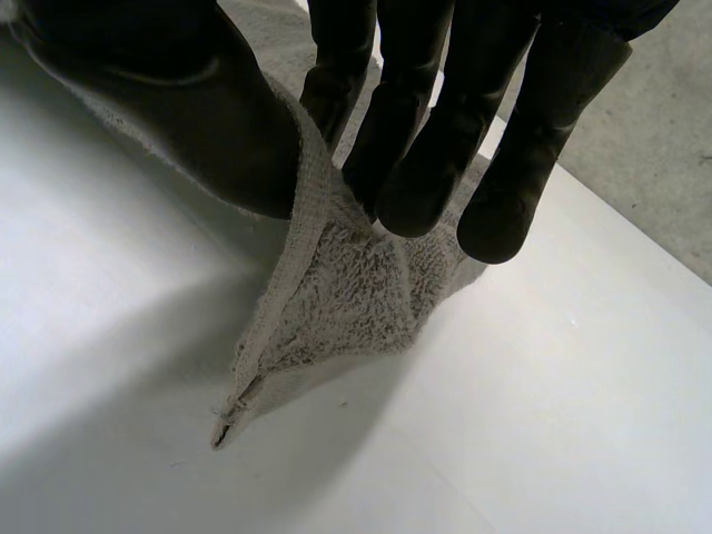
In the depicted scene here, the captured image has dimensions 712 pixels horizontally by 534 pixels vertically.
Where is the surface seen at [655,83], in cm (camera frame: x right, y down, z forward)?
(36.1, -21.4, 51.6)

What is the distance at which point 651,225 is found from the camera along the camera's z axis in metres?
0.57

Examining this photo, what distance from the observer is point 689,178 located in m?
0.53

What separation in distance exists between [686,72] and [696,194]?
14.3 centimetres

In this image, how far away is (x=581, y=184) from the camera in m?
0.58

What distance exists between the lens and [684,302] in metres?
0.49

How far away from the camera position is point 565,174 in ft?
1.91

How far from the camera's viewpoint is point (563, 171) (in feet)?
1.90

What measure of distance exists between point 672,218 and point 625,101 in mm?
160

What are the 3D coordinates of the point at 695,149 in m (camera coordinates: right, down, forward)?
(0.410, -0.136, 0.518)

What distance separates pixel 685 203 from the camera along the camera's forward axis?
1.771ft

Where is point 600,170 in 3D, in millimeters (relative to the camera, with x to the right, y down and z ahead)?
(330, -123, 579)

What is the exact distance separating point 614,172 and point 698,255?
5.74 inches

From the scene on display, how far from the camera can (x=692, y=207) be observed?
1.766 ft

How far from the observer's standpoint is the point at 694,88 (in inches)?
19.64
